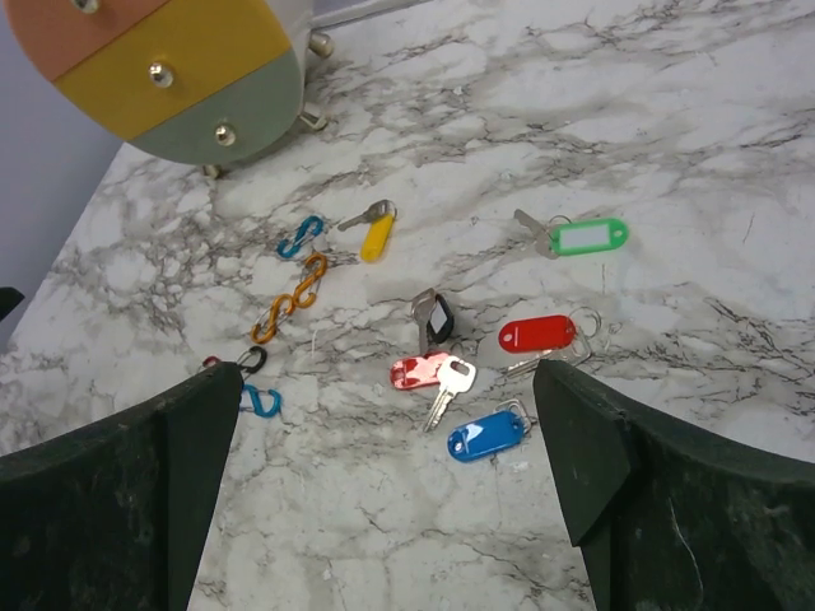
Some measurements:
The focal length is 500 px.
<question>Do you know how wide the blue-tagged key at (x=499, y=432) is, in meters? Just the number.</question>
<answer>0.022</answer>
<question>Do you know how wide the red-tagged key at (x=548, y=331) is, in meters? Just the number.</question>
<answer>0.021</answer>
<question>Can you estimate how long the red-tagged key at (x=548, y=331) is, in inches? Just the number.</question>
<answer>1.9</answer>
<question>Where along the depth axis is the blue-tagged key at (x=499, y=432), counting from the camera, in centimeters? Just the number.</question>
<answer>29.9</answer>
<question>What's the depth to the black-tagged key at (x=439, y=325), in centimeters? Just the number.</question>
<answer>33.8</answer>
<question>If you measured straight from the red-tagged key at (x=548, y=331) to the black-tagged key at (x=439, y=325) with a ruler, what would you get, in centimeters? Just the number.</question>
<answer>7.1</answer>
